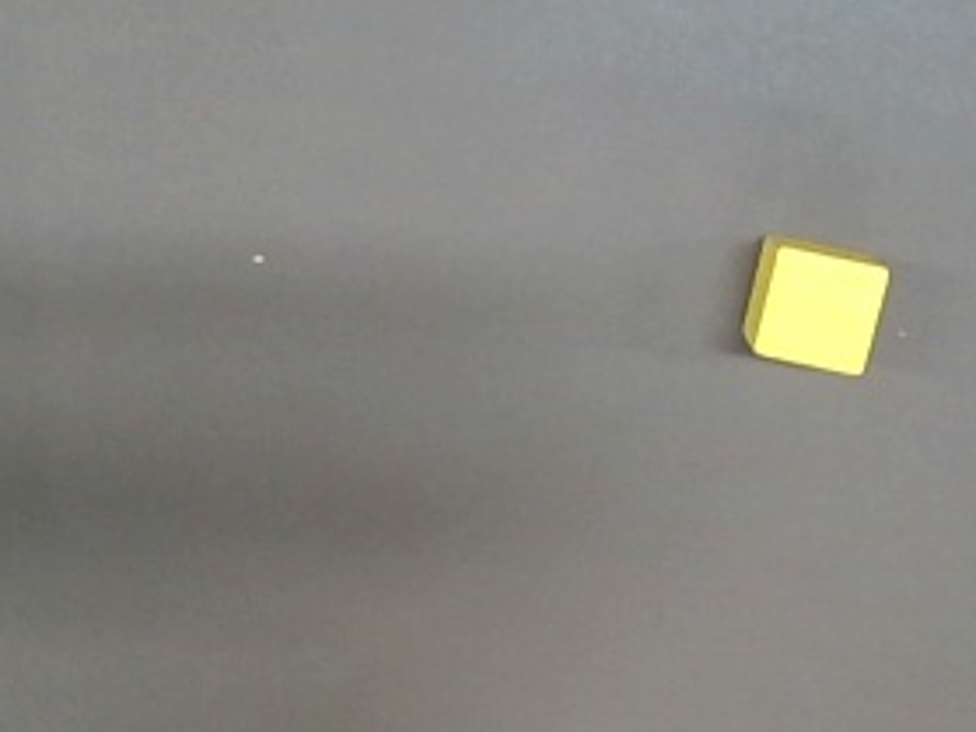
Measure the width of the block from the image. Use cm. Tell me briefly. Answer: Maybe 5.8 centimeters.
